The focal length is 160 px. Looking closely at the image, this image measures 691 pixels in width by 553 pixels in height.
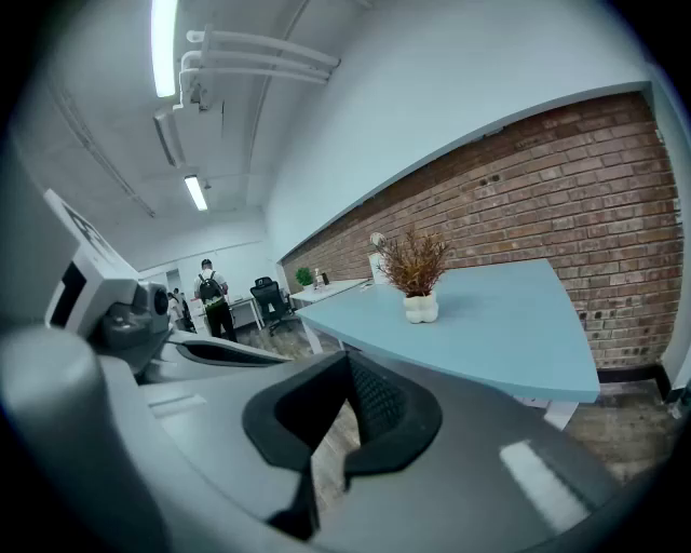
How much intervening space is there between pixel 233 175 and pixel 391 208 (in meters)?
3.066

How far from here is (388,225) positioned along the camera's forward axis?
1.201 meters

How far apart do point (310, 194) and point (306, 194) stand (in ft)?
0.396

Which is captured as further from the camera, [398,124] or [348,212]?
[348,212]

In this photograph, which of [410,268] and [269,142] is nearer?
[410,268]

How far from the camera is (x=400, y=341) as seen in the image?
37.0 cm

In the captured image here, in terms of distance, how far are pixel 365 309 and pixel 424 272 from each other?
0.366 m

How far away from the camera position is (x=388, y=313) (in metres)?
0.560

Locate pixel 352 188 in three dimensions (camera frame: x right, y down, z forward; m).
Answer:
(0.040, -0.674, 1.207)

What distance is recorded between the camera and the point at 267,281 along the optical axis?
8.944 ft

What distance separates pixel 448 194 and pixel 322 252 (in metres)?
1.613

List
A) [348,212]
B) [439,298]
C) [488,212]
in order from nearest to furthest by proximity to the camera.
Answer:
[439,298] < [488,212] < [348,212]

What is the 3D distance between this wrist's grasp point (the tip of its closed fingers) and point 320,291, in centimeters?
137.7

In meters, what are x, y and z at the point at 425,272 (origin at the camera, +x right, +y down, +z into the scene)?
(0.189, -0.002, 0.371)

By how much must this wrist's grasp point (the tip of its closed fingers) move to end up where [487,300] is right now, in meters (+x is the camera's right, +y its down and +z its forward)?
(0.421, 0.028, 0.285)

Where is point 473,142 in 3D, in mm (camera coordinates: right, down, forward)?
(651, -680, 576)

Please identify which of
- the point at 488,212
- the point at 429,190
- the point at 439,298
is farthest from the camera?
the point at 429,190

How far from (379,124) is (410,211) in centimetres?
61.8

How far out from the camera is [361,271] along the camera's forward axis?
5.286 ft

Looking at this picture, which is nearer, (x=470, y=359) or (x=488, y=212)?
(x=470, y=359)

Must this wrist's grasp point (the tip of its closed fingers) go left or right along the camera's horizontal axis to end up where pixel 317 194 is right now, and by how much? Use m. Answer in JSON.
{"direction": "left", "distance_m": 0.307}

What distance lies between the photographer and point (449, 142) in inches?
23.11

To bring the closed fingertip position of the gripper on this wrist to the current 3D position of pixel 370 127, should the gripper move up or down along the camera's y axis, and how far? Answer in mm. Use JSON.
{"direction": "up", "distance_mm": 1043}

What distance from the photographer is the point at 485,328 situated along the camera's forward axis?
0.935 ft

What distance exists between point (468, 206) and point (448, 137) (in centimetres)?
37.2

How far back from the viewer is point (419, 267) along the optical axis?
1.212 ft

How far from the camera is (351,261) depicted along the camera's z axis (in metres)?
1.691
